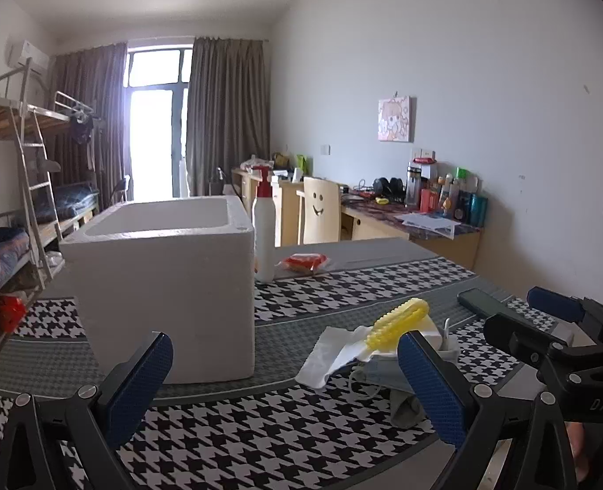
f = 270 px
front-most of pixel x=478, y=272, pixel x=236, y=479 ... pixel x=236, y=479
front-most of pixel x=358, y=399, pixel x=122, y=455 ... pixel x=122, y=455
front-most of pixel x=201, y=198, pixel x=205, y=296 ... pixel x=205, y=296
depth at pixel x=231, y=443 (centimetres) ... 18.0
